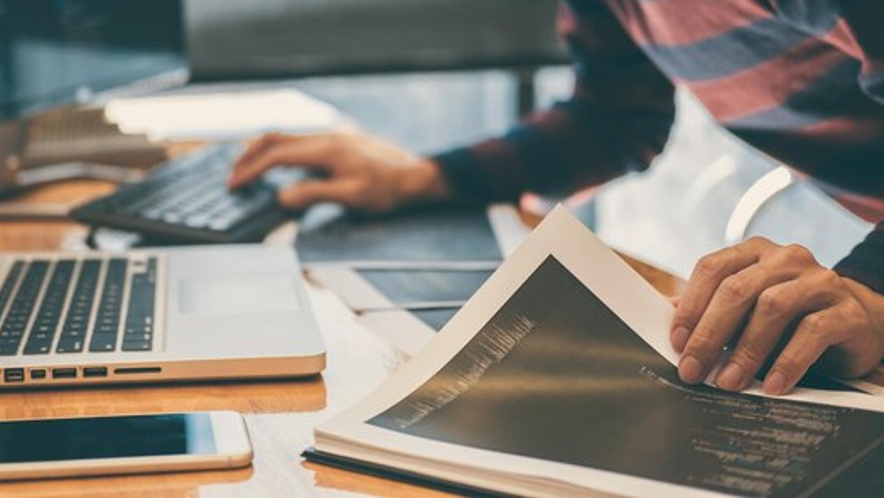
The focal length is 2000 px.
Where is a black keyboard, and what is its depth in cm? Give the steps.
Position in the image: (194, 201)
Edge pixels: (71, 213), (306, 176)
Size in pixels = √((306 − 71)² + (213 − 176)²) = 238 px
Physical size ≈ 15.9 cm
Depth = focal length × physical size ÷ size in pixels = 2000 × 15.9 ÷ 238 = 133.6 cm
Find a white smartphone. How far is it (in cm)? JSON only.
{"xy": [85, 446], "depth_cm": 95.1}
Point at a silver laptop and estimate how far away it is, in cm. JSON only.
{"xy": [39, 287], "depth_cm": 113.6}
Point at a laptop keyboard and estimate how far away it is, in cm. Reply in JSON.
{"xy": [71, 308], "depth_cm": 110.3}
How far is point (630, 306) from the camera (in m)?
1.033
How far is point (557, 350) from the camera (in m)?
0.997
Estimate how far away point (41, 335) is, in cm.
106.4
